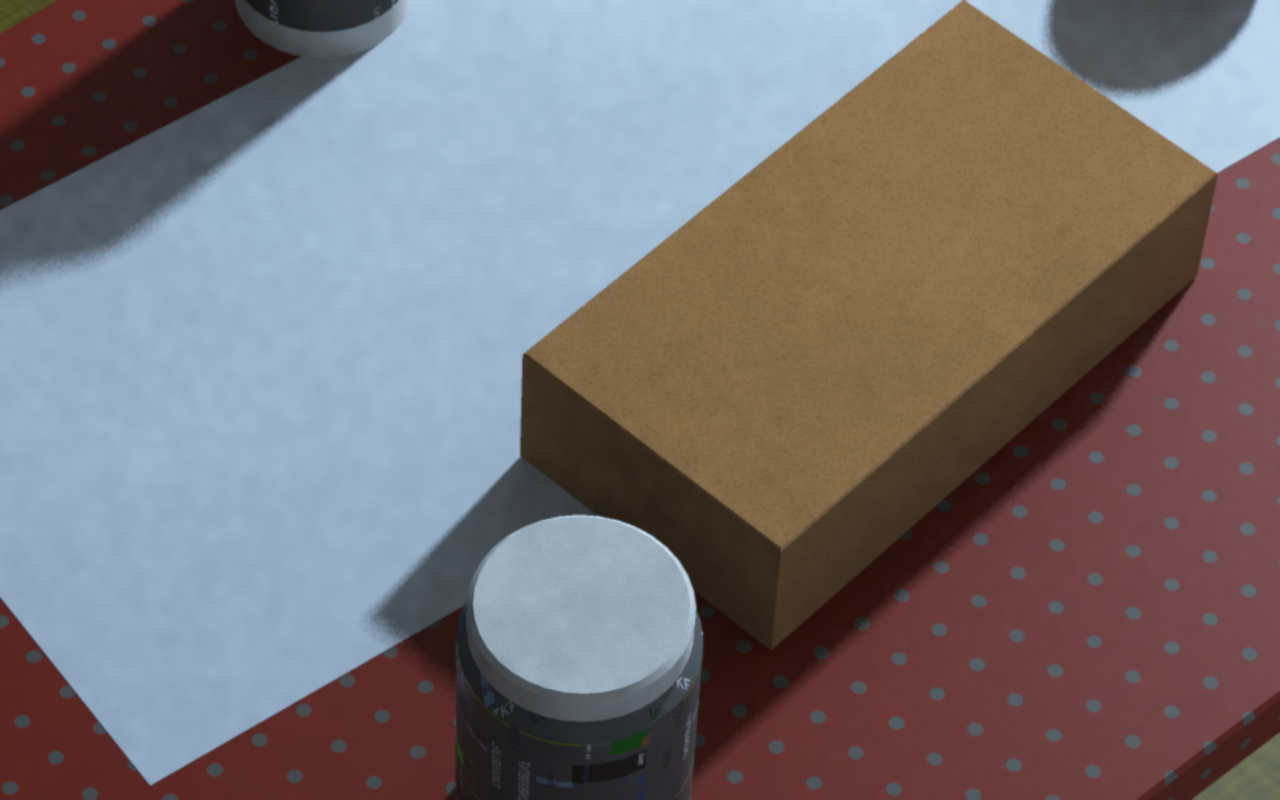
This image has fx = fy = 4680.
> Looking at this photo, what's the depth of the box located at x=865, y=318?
roughly 167 centimeters
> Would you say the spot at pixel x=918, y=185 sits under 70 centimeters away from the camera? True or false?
false
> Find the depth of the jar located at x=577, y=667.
roughly 149 centimeters
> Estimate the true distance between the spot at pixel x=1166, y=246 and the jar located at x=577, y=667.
roughly 34 centimeters
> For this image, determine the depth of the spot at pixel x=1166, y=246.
roughly 172 centimeters
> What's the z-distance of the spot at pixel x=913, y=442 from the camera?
roughly 164 centimeters
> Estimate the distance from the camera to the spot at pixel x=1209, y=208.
roughly 173 centimeters
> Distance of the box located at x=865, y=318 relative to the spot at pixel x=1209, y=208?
roughly 15 centimeters
